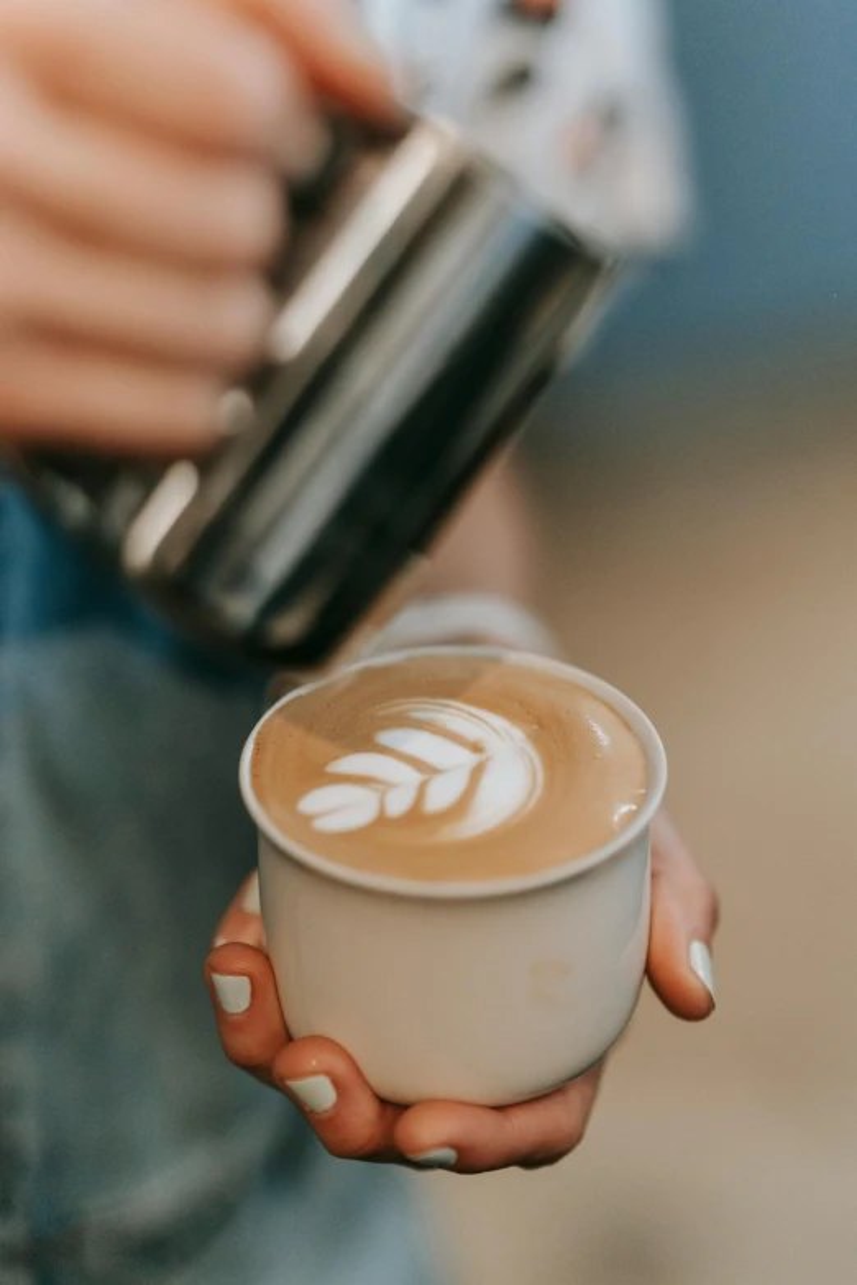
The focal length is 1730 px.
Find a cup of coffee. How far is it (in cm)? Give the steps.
Pixel: (455, 867)
Edge pixels: (426, 650), (488, 1103)
Span in pixels = √((488 - 426)² + (1103 - 650)²) = 457 px
Actual span ≈ 9.8 cm
Distance = focal length × actual span / span in pixels = 1730 × 9.8 / 457 = 37.1 cm
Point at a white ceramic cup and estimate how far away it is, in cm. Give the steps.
Pixel: (465, 949)
Edge pixels: (278, 978), (646, 919)
Span in pixels = √((646 - 278)² + (978 - 919)²) = 373 px
Actual span ≈ 7.7 cm
Distance = focal length × actual span / span in pixels = 1730 × 7.7 / 373 = 35.7 cm
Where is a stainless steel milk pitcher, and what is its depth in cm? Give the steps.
Pixel: (348, 402)
Edge pixels: (171, 614), (521, 196)
Span in pixels = √((521 - 171)² + (614 - 196)²) = 545 px
Actual span ≈ 11.3 cm
Distance = focal length × actual span / span in pixels = 1730 × 11.3 / 545 = 35.9 cm
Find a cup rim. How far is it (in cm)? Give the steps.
Pixel: (468, 885)
Edge pixels: (252, 816), (665, 763)
Span in pixels = √((665 - 252)² + (816 - 763)²) = 416 px
Actual span ≈ 8.5 cm
Distance = focal length × actual span / span in pixels = 1730 × 8.5 / 416 = 35.3 cm
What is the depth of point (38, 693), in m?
0.474
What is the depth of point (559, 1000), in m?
0.362
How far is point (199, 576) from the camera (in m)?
0.365
